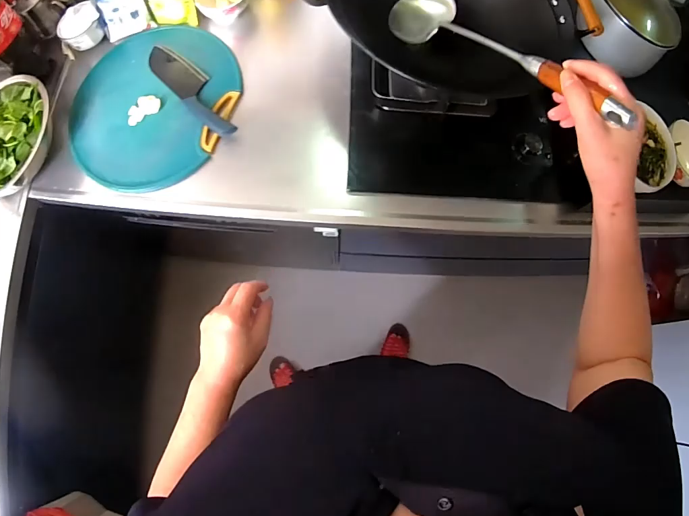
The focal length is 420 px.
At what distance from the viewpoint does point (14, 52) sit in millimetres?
569

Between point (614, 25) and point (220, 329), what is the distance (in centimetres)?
76.3

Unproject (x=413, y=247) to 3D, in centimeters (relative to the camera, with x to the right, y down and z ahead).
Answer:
(17.5, -2.3, 105.0)

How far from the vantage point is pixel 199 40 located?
0.677 metres

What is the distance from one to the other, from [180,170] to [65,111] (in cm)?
31.0

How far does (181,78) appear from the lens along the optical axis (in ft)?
2.131

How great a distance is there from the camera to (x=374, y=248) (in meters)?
1.117

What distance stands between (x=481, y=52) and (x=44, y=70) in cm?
89.2

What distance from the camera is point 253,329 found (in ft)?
1.523

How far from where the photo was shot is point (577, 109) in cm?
28.9

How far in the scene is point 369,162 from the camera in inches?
26.58

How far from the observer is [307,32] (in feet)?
2.436

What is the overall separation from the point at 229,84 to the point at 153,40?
22.1cm

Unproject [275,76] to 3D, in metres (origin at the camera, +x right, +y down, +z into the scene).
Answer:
(-0.120, -0.330, 0.696)

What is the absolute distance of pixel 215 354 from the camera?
43.8 cm

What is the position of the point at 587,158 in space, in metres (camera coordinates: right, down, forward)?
(0.213, -0.072, 0.305)
